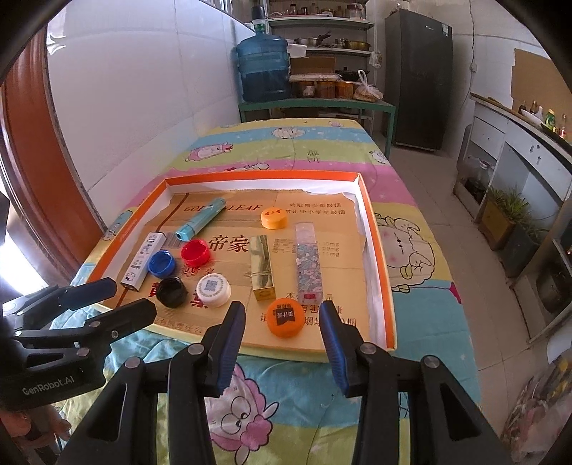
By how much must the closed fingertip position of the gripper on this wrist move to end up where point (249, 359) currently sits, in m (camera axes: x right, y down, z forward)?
(-0.026, 0.044, 0.017)

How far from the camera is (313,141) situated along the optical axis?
17.61 inches

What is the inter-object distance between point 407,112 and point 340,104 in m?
1.177

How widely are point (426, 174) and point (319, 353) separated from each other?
1.778m

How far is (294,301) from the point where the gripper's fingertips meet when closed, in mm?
38

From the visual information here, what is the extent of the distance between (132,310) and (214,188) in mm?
236

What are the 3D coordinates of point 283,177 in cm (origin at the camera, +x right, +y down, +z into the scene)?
(0.0, -9.7, 28.5)

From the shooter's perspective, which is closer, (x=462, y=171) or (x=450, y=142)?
(x=462, y=171)

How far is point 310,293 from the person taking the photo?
16.6 cm

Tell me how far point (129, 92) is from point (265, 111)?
4.530 ft

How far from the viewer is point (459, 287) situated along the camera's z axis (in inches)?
27.99

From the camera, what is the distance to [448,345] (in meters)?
0.135

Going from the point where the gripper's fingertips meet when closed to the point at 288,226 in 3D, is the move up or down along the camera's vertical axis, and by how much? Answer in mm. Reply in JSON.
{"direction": "up", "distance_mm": 62}

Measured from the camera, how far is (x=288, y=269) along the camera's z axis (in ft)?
0.662

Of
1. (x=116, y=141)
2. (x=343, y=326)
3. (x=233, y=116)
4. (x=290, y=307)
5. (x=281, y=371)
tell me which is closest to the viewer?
(x=343, y=326)

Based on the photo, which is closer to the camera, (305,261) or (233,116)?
(305,261)

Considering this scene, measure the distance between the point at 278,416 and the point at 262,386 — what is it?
0.083ft

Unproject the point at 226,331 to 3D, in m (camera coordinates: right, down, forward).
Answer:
(-0.025, 0.036, 0.090)

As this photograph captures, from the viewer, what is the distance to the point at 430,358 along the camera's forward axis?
0.210ft

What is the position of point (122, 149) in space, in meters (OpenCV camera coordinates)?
(-0.312, -0.194, 0.305)

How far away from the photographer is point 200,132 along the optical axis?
1.974 ft

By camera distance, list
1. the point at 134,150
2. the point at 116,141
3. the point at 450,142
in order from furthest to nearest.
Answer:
the point at 450,142
the point at 134,150
the point at 116,141

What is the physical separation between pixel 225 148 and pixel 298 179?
0.897 feet

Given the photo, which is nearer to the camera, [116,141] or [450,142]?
[116,141]

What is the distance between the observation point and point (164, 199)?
0.303 metres

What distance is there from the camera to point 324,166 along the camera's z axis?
349mm

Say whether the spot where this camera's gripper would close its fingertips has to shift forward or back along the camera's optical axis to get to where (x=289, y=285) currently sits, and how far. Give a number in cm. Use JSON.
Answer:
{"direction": "forward", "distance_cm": 6.1}
